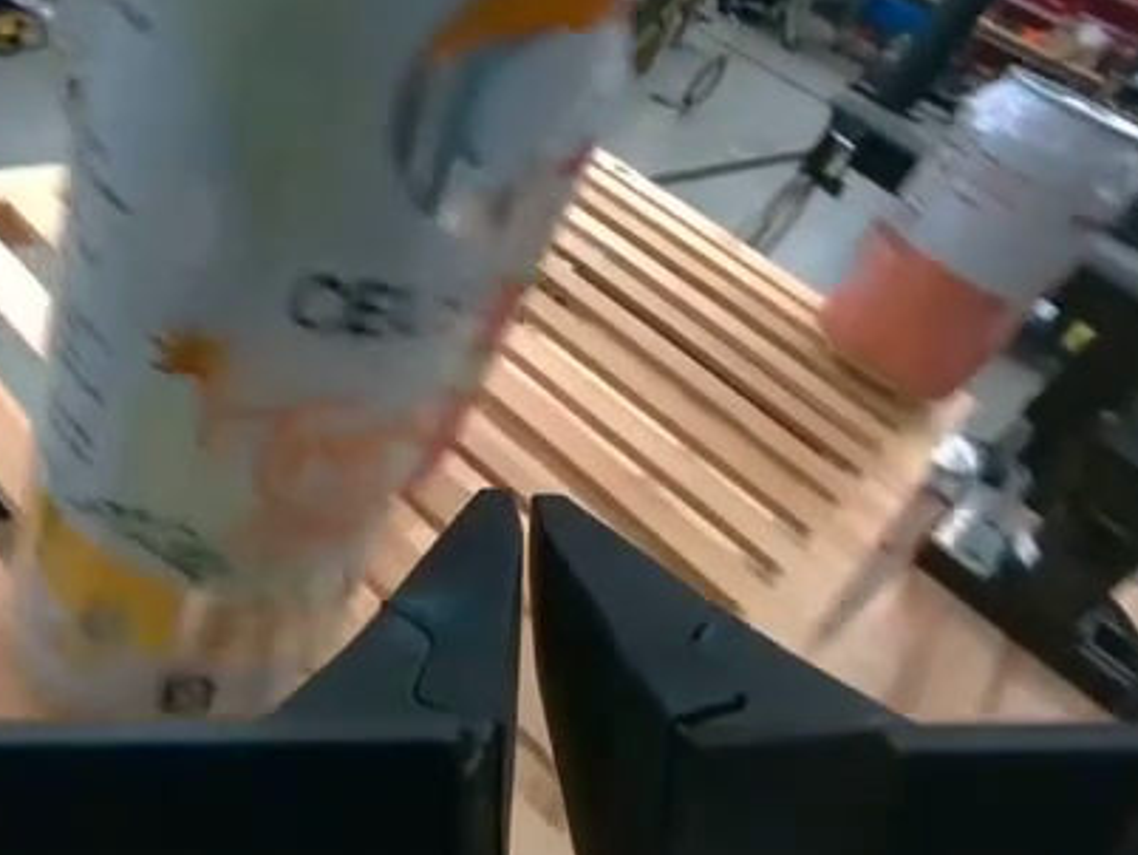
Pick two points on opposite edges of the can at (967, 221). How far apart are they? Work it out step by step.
Actual size ≈ 6.4 cm
Edges: (912, 173), (1046, 290)
Apparent size = √((1046 - 912)² + (290 - 173)²) = 178 px
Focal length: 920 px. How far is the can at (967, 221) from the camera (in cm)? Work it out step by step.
Distance from the camera = focal length × actual size / apparent size = 920 × 6.4 / 178 = 33.1 cm
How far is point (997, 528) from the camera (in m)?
0.612
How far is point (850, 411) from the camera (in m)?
0.347
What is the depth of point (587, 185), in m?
0.441
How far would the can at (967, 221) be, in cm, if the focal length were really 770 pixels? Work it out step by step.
Distance from the camera = focal length × actual size / apparent size = 770 × 6.4 / 178 = 27.7 cm
